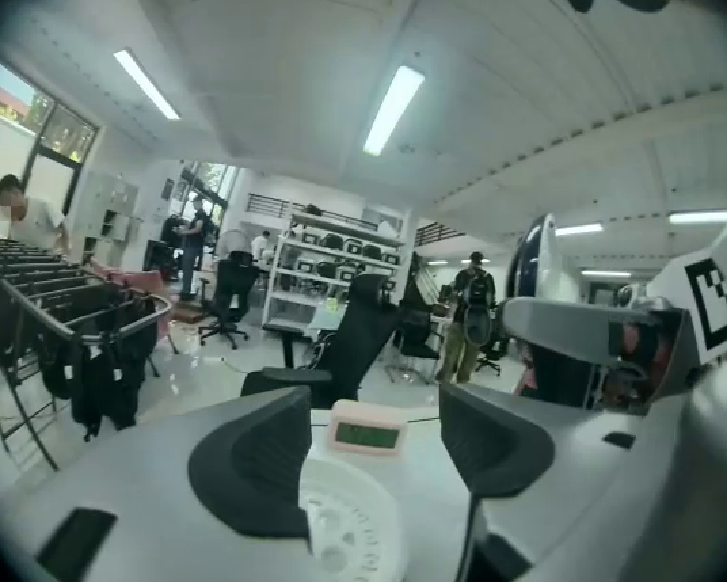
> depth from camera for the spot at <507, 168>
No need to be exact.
About 2.0 m from the camera.
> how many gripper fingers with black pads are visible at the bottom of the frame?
Two
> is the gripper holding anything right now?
No, the jaws are open and nothing appears to be gripped between them.
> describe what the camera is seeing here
A fisheye view from a gripper over a white table in a bright, open workspace with office chairs, shelving, a black rack and a few people in the background.
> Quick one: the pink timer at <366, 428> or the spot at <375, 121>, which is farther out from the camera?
The spot at <375, 121>.
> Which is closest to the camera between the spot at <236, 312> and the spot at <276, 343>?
It's the spot at <236, 312>.
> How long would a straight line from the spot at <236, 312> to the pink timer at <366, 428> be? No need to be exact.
My estimate is 2.4 m.
